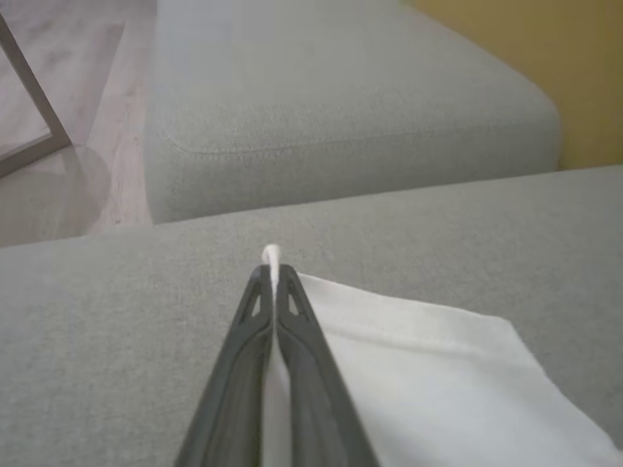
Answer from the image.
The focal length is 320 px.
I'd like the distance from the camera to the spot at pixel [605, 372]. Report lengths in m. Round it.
I'd estimate 0.15 metres.
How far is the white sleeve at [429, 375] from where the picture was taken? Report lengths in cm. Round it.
Its depth is about 14 centimetres.
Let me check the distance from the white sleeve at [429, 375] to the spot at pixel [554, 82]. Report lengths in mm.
Around 561 millimetres, point to point.
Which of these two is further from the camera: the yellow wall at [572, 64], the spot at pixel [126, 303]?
Looks like the yellow wall at [572, 64].
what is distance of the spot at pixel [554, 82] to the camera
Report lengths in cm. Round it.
The camera is 51 centimetres from the spot at pixel [554, 82].
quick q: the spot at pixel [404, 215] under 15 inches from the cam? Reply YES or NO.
YES
